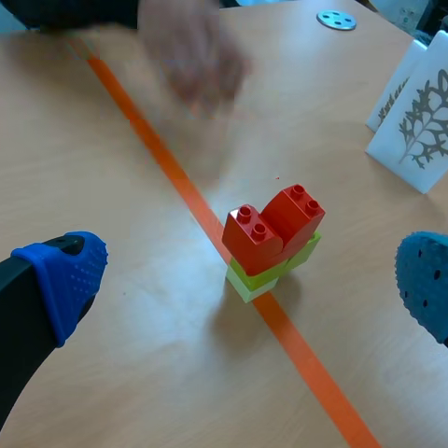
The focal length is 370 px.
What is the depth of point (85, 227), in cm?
33.5
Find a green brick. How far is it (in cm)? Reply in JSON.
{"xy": [301, 257], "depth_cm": 30.4}
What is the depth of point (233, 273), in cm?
30.8
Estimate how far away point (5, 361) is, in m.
0.074
